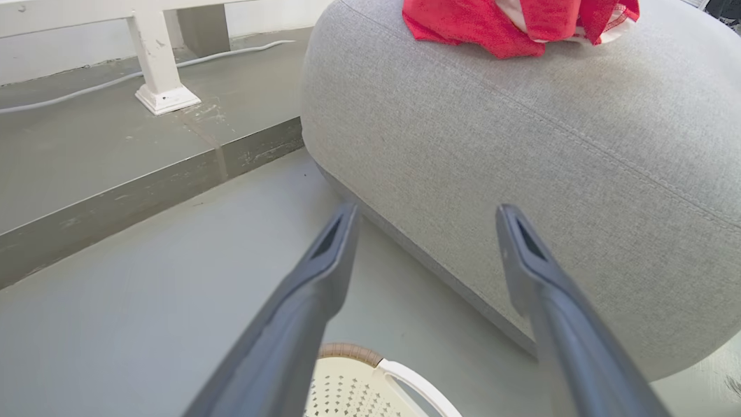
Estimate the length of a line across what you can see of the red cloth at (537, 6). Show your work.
Actual size ≈ 22.9 cm
Edges: (403, 6), (638, 6)
Size in the image = 638 - 403 = 235 px
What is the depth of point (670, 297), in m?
0.274
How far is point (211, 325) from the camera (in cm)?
41.1
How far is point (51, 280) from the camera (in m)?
0.396
